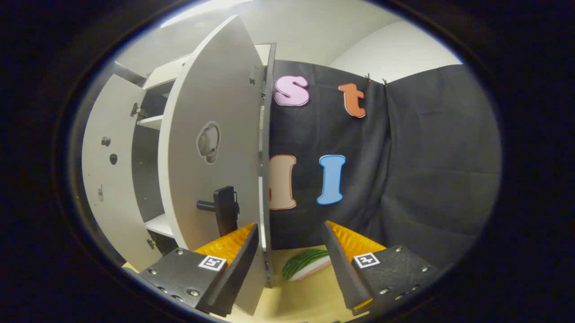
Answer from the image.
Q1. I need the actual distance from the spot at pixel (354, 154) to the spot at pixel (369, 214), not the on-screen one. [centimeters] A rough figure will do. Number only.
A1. 52

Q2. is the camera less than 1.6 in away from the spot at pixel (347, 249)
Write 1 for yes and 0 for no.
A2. 0

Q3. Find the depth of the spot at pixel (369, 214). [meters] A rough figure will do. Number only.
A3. 0.86

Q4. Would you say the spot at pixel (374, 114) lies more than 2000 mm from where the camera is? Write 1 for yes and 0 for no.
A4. 0

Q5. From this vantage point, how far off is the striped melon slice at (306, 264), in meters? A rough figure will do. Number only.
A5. 0.52

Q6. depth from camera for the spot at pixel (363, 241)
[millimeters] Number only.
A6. 90

